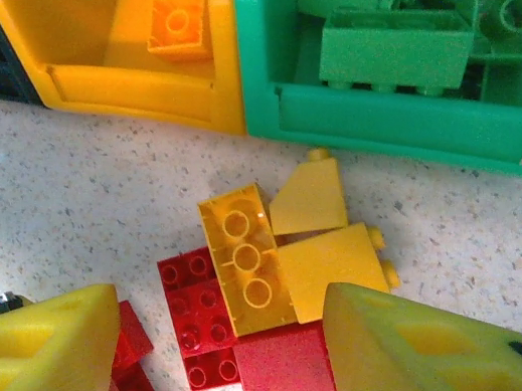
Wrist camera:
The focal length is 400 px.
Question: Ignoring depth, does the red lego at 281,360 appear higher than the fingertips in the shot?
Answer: No.

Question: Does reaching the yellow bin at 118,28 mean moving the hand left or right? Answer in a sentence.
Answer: In the photo, the yellow bin at 118,28 is found to the left of the gripper.

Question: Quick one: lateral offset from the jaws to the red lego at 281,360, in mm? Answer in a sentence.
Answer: The lateral move that lines the hand up with the red lego at 281,360 is 26 millimeters to the right.

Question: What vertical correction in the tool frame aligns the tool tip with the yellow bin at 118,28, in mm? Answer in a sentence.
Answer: The gripper-frame vertical offset from the gripper line to the yellow bin at 118,28 comes out to 36 millimeters up.

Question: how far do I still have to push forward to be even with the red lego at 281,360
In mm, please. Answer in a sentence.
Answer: Counting only the direction the gripper points, the red lego at 281,360 is ahead of the jaw tips by 40 millimeters.

